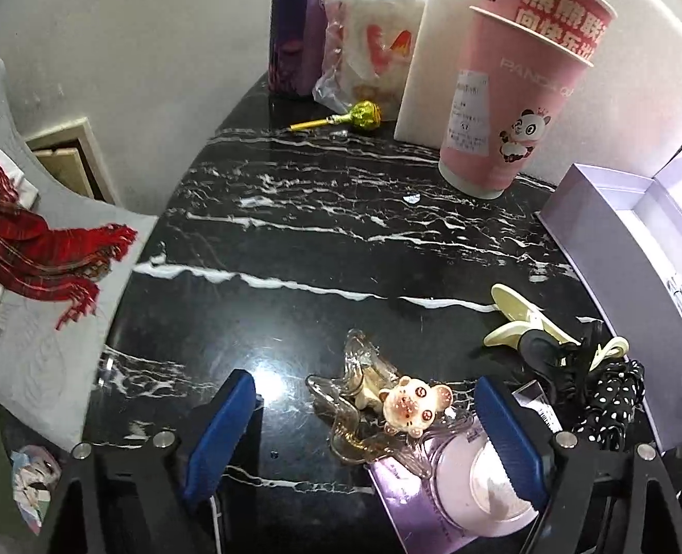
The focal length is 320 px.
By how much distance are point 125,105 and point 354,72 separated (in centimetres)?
50.0

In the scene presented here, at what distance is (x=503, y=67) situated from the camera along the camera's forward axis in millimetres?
134

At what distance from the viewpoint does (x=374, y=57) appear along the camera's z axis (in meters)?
0.22

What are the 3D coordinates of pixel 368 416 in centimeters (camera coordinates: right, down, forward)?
(0.9, 4.7, 10.0)

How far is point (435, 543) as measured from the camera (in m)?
0.08

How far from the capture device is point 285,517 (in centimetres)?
9.7

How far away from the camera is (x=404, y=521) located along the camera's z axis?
0.284 ft

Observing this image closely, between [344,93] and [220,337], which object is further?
[344,93]

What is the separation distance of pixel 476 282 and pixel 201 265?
0.16 m

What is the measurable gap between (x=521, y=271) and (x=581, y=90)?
18.0 centimetres

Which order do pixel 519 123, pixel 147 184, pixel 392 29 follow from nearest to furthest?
pixel 519 123, pixel 392 29, pixel 147 184

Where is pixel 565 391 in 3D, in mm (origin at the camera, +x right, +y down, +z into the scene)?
(99, 50, 108)

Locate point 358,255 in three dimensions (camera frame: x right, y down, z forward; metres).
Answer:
(0.010, -0.012, 0.174)

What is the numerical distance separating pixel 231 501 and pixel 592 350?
164 mm

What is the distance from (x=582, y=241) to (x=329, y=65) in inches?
9.93

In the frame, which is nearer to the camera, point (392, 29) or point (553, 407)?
point (553, 407)

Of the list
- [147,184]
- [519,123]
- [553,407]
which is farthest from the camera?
[147,184]

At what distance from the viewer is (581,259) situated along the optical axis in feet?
0.59

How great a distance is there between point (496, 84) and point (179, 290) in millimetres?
212

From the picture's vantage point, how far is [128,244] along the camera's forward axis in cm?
49.8

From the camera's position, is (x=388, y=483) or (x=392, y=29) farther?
(x=392, y=29)

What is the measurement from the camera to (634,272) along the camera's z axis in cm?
13.6

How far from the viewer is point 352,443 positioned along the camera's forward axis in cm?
10.1
